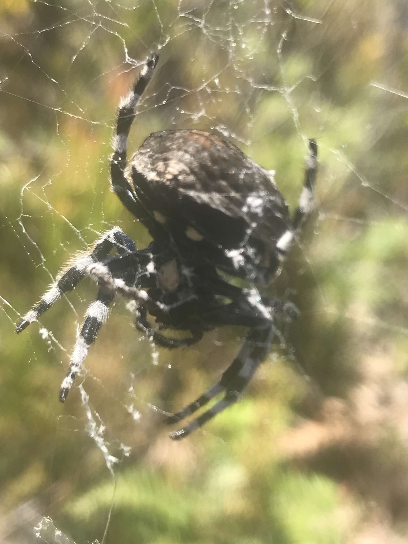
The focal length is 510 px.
* **lens-to-spider distance:** 5 centimeters
* **the spot at pixel (69, 451) distance from viewpoint:** 7 centimeters
* **the spot at pixel (130, 446) range from camera:** 6 centimeters
* **the spot at pixel (23, 202) distance from viewpoint:** 6 centimeters
* **the spot at pixel (329, 158) observed depth:** 5 centimeters
